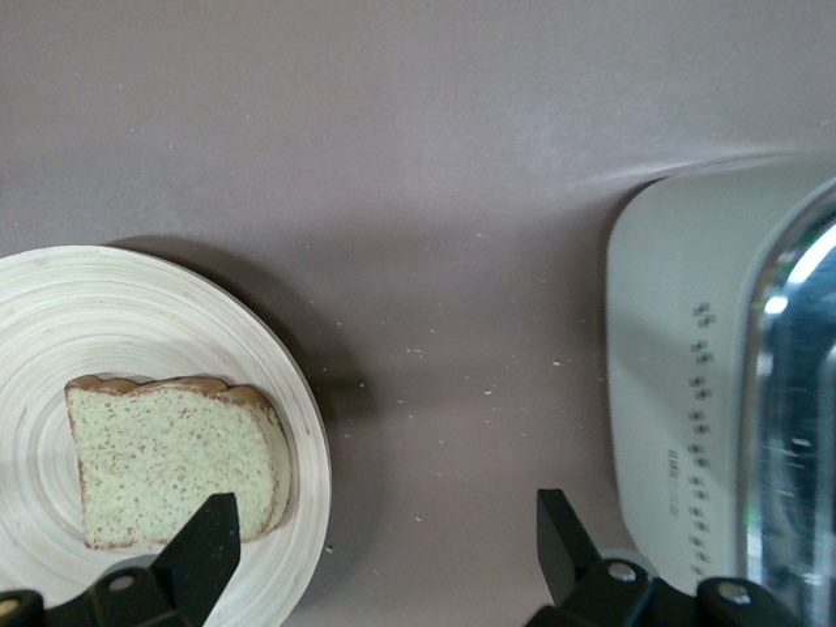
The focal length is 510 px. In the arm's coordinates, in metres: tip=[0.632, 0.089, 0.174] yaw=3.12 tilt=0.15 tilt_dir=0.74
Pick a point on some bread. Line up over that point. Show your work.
Bread: at (161, 444)
Where the gripper would land: (430, 349)
Error right in the picture ≈ -0.176 m
Error up in the picture ≈ -0.061 m
Picture right, in the arm's axes = (cos(yaw), sin(yaw)) = (cos(3.12), sin(3.12)) = (-1.000, 0.022)
Picture up, in the arm's axes = (-sin(yaw), cos(yaw)) = (-0.022, -1.000)
Move = error right · picture right + error up · picture up = -0.176 · (-1.000, 0.022) + (-0.061) · (-0.022, -1.000) = (0.177, 0.057) m
Goal = tip + move = (0.632, 0.089) + (0.177, 0.057) = (0.809, 0.146) m
Length of the move = √(0.177² + 0.057²) = 0.186 m
Lined up before the move (within 0.02 m)? 0.186 ≥ 0.02, so no
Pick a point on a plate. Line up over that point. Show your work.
Plate: at (85, 310)
Where the gripper would land: (430, 349)
Error right in the picture ≈ -0.220 m
Error up in the picture ≈ 0.029 m
Picture right, in the arm's axes = (cos(yaw), sin(yaw)) = (cos(3.12), sin(3.12)) = (-1.000, 0.022)
Picture up, in the arm's axes = (-sin(yaw), cos(yaw)) = (-0.022, -1.000)
Move = error right · picture right + error up · picture up = -0.220 · (-1.000, 0.022) + 0.029 · (-0.022, -1.000) = (0.219, -0.034) m
Goal = tip + move = (0.632, 0.089) + (0.219, -0.034) = (0.851, 0.055) m
Length of the move = √(0.219² + (-0.034)²) = 0.222 m
Lined up before the move (within 0.02 m)? 0.222 ≥ 0.02, so no
